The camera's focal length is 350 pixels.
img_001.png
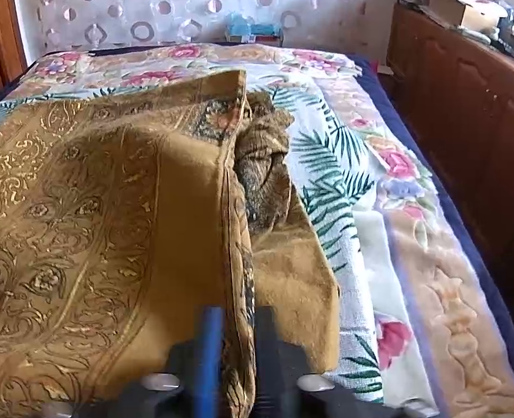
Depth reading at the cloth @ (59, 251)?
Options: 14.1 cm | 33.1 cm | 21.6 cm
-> 21.6 cm
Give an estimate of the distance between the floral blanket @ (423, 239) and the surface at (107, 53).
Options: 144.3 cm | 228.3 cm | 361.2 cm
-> 144.3 cm
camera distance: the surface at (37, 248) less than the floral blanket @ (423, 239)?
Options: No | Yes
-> Yes
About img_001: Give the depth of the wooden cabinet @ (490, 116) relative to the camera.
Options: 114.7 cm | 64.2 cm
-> 114.7 cm
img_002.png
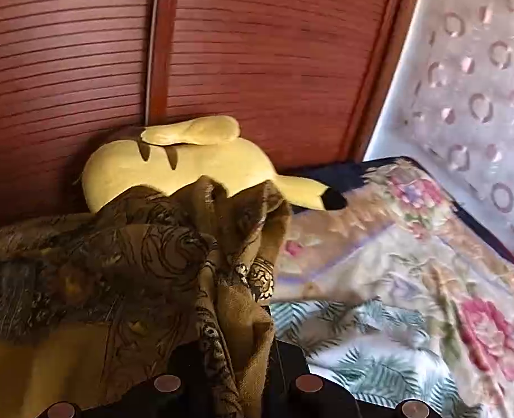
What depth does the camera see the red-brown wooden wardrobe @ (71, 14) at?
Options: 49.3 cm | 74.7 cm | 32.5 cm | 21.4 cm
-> 49.3 cm
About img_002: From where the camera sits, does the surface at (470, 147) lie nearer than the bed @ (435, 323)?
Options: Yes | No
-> No
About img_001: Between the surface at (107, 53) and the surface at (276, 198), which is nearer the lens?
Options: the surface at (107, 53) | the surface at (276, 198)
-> the surface at (276, 198)
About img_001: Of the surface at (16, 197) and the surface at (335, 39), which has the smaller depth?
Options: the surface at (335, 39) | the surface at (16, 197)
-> the surface at (16, 197)
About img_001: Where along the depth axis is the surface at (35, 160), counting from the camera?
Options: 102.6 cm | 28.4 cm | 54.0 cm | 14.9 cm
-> 28.4 cm
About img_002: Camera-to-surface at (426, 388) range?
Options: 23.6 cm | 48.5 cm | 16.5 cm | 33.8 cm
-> 48.5 cm
